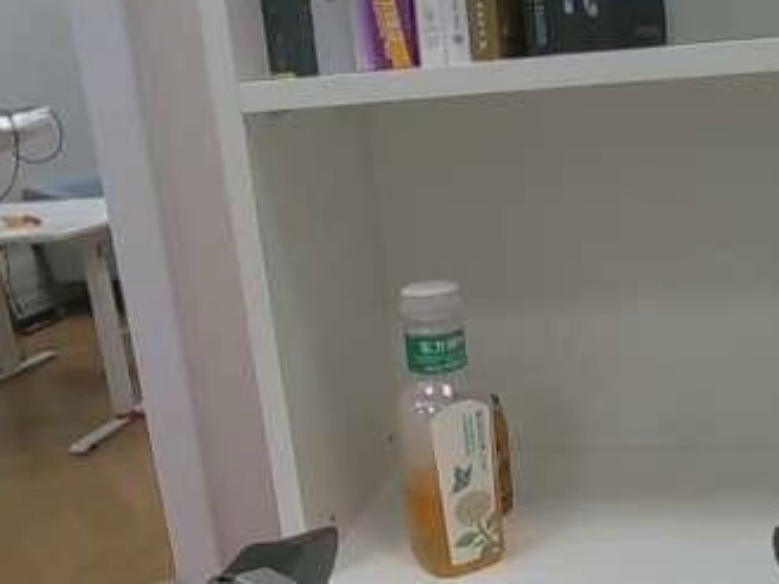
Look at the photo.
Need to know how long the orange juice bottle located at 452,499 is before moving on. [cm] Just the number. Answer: 20
